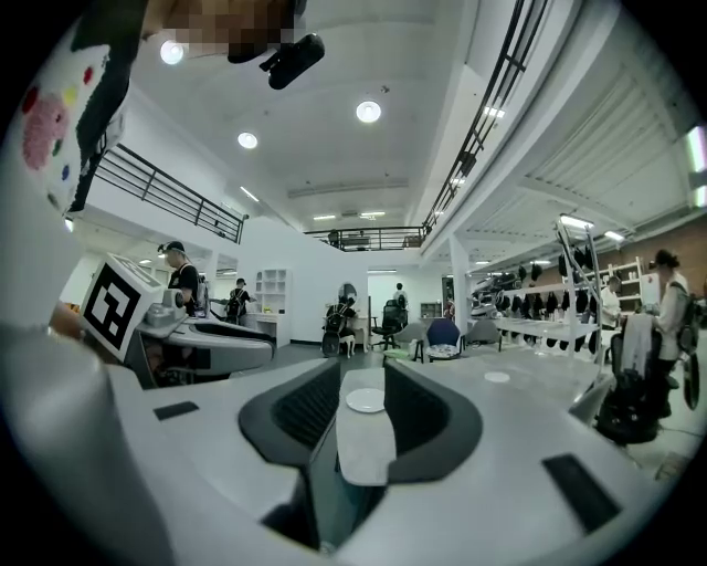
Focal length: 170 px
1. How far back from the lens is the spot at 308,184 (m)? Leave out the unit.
5.660
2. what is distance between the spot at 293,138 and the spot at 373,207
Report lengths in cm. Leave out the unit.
443.8
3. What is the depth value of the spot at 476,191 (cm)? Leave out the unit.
185.2
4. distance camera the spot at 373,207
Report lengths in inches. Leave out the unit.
284.8
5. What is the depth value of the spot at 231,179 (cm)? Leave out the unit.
456.0
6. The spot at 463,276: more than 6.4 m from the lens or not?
no
